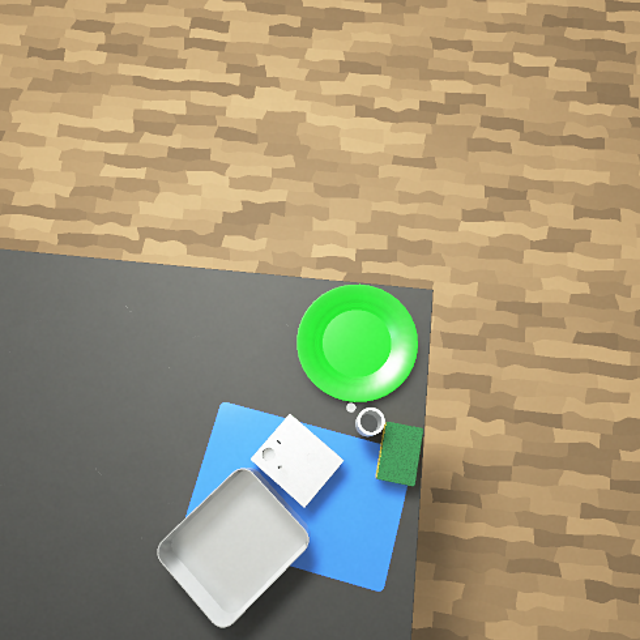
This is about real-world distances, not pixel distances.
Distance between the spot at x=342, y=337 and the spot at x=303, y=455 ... 26.3 centimeters
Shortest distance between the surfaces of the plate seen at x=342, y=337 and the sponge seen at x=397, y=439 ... 5.1 centimeters
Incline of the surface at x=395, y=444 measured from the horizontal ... 0°
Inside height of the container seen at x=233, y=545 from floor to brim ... 7.6 centimeters
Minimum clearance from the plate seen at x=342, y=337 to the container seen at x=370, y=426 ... 2.0 centimeters
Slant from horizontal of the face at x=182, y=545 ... 0°
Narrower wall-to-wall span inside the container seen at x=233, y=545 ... 19.0 centimeters
